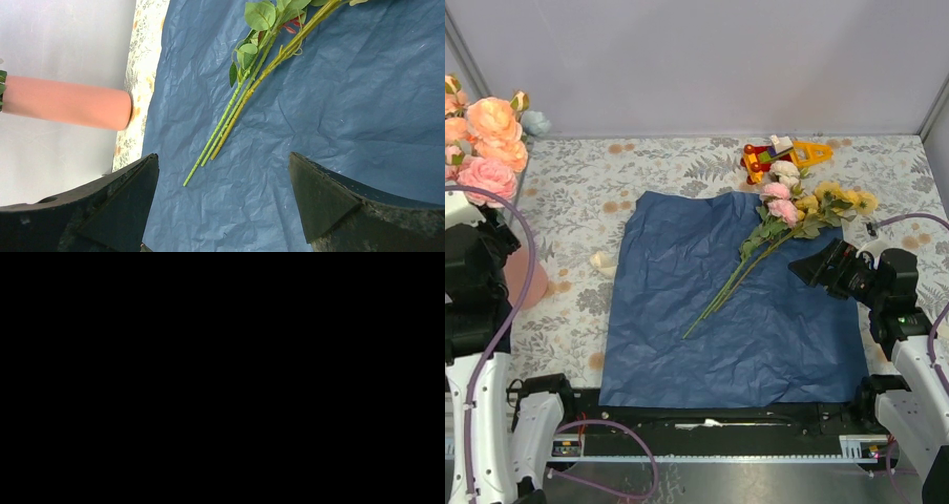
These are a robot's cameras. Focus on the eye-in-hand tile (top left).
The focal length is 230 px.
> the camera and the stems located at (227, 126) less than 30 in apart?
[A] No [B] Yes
B
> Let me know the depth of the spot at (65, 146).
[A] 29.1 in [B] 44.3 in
A
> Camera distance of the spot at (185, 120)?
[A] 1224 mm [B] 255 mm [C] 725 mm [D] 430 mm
D
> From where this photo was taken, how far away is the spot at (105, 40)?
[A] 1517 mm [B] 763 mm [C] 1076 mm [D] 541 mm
B
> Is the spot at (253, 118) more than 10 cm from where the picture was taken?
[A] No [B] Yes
B
